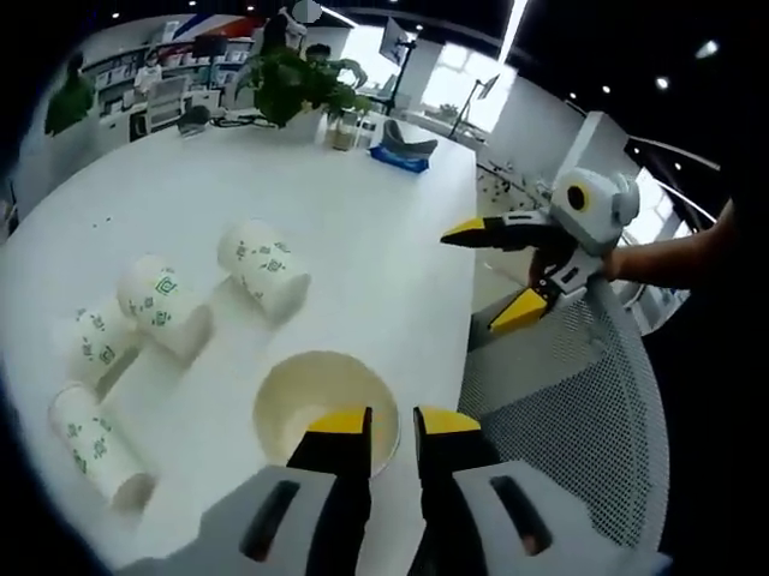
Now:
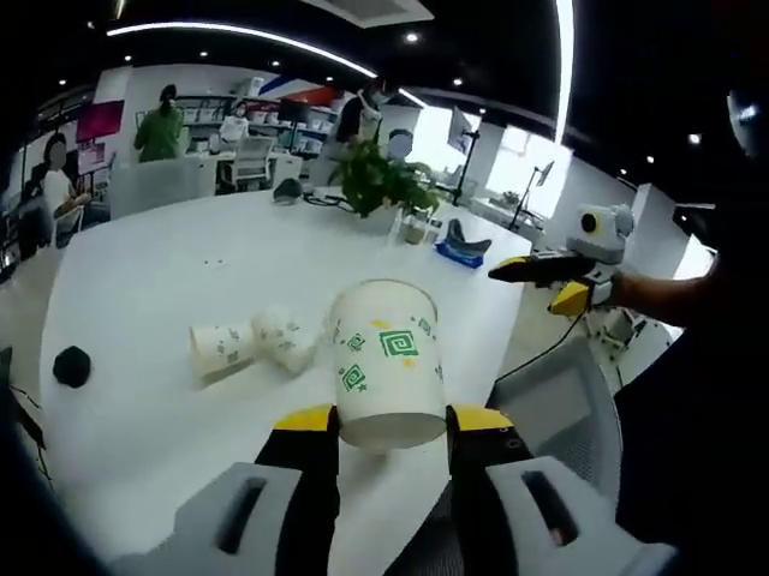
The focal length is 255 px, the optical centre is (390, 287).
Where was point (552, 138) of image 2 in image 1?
[495, 57]
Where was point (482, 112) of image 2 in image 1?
[419, 28]
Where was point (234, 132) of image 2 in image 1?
[148, 82]
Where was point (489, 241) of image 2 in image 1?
[435, 142]
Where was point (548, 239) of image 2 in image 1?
[490, 151]
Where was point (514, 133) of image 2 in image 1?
[454, 51]
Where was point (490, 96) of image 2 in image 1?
[429, 14]
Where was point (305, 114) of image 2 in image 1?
[224, 47]
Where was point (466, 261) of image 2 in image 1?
[408, 165]
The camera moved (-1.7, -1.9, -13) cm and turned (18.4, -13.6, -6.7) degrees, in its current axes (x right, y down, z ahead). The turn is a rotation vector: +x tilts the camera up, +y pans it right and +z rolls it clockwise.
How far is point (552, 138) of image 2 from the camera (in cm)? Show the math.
Same point in image 1: (495, 57)
Lens distortion: too large to triangulate
Depth by eye ≈ 398.7 cm
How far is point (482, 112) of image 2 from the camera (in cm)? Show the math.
Same point in image 1: (419, 28)
Lens distortion: too large to triangulate
Depth by eye ≈ 439.6 cm
